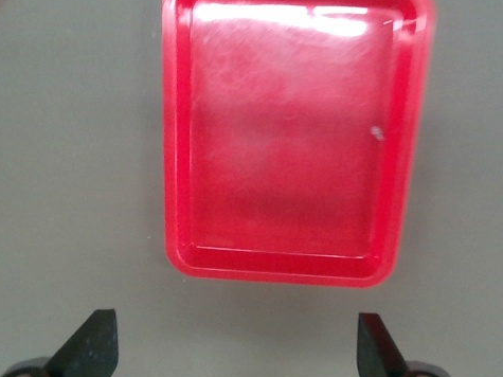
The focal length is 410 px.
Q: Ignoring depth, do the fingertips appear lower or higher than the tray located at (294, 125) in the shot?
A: In the shot, the fingertips appear lower than the tray located at (294, 125).
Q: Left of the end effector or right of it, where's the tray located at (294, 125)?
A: It's right for the tray.
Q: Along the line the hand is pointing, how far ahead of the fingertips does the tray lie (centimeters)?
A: Roughly 30.3 centimetres ahead of the tips.
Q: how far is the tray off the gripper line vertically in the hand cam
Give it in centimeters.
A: Should be 7.7 centimetres up.
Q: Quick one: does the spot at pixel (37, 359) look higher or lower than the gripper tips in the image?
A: In the image, the spot at pixel (37, 359) appears lower than the gripper tips.
